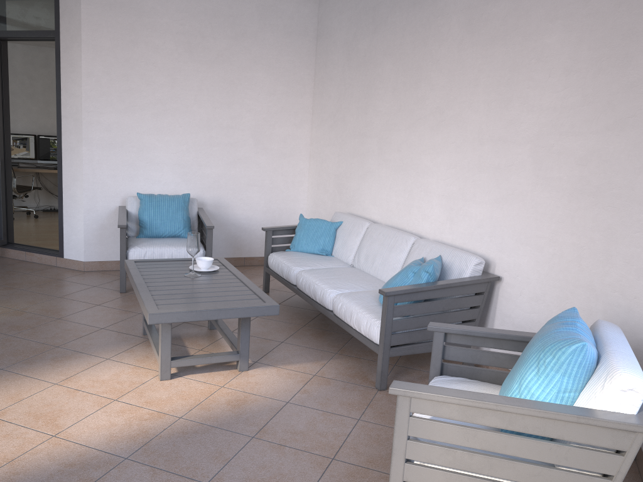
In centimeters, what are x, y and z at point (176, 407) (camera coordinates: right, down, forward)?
(-75, 85, 286)

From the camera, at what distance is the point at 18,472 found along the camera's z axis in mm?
2241

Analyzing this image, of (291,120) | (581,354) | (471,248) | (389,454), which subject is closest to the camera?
(581,354)

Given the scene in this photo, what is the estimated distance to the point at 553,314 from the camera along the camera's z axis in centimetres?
307

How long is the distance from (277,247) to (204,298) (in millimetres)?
1928

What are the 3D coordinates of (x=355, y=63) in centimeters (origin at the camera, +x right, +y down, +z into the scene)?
(31, -163, 511)

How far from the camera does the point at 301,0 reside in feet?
18.9

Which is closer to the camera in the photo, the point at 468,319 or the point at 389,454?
the point at 389,454

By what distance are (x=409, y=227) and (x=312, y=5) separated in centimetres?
287

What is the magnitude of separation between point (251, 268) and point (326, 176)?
1.28m

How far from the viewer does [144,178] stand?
5.45m

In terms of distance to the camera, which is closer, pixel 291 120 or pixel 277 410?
pixel 277 410

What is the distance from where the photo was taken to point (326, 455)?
2511 mm

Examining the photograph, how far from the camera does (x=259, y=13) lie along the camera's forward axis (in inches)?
221

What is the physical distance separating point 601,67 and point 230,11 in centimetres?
381

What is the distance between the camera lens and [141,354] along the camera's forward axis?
3501 mm

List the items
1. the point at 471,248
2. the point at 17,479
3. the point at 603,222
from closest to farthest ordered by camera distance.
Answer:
1. the point at 17,479
2. the point at 603,222
3. the point at 471,248

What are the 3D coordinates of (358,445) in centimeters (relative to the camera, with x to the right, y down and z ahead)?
(17, 96, 261)

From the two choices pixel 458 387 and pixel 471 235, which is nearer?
pixel 458 387

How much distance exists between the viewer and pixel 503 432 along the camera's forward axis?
177 cm

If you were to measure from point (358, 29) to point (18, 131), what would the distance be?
6697mm

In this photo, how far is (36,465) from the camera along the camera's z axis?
2298mm

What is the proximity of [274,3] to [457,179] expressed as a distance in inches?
120
